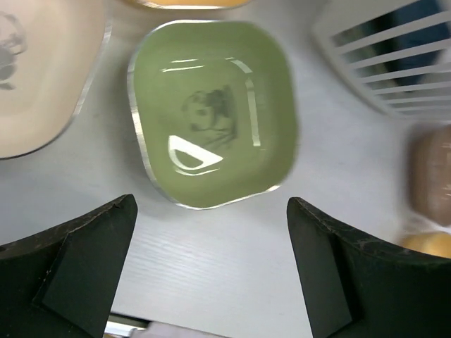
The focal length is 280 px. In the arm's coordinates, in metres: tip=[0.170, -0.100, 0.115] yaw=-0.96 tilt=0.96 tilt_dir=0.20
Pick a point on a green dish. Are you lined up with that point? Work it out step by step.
Green dish: pixel (212, 101)
Where the gripper would land if it went straight down: (169, 191)
Gap right in the image ≈ 0.048 m
Gap up in the image ≈ 0.076 m
Image right, in the arm's axes = (cos(yaw), sin(yaw)) = (cos(-0.96), sin(-0.96)) = (0.574, -0.819)
Image up, in the arm's axes = (-sin(yaw), cos(yaw)) = (0.819, 0.574)
Move = gap right * image right + gap up * image up = 0.048 * (0.574, -0.819) + 0.076 * (0.819, 0.574) = (0.090, 0.004) m
New position = tip + move = (0.170, -0.100) + (0.090, 0.004) = (0.260, -0.096) m
Distance to move = sqrt(0.090^2 + 0.004^2) = 0.090 m
Lined up (within 0.02 m)? 0.090 >= 0.02, so no
